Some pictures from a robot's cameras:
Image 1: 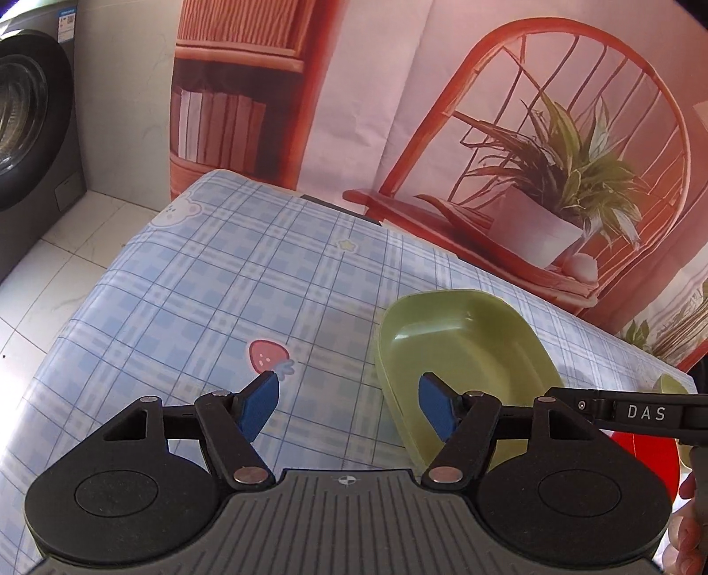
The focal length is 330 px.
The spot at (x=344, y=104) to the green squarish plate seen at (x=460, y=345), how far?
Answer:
~276 mm
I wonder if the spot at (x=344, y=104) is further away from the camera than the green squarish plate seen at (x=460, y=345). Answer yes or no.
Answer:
yes
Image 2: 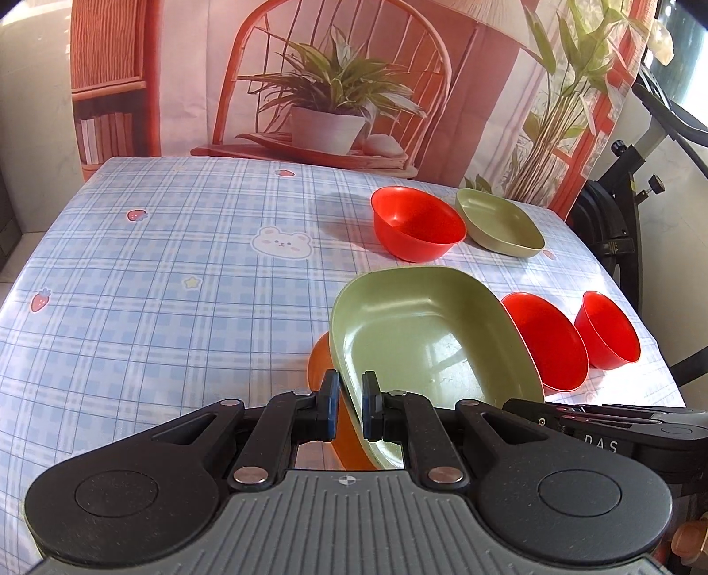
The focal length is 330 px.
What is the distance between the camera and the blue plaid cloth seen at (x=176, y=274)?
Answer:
~284 mm
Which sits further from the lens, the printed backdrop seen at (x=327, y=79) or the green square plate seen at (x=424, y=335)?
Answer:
the printed backdrop
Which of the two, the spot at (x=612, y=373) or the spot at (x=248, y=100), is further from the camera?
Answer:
the spot at (x=248, y=100)
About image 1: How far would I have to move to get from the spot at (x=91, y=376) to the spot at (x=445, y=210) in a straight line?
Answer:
~403 mm
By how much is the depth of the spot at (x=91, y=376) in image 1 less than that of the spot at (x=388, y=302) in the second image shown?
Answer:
78 mm
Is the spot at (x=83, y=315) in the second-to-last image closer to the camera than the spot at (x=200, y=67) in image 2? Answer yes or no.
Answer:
yes
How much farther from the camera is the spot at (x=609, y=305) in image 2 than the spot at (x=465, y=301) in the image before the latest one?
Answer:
116 mm
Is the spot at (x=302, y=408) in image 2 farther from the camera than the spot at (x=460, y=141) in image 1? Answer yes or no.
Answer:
no
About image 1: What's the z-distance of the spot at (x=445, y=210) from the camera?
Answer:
~397 mm
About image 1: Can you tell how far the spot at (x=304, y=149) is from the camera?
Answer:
~361 mm
